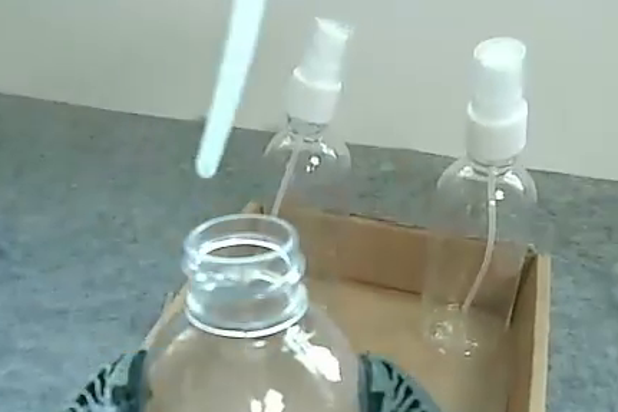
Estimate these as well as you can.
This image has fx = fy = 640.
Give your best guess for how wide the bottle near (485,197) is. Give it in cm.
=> Close to 4.0 centimetres.
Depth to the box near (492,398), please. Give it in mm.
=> About 286 millimetres from the camera.
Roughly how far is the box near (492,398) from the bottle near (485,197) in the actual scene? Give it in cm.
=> Roughly 9.1 centimetres in a straight line.
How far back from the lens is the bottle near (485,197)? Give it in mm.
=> About 261 millimetres from the camera.
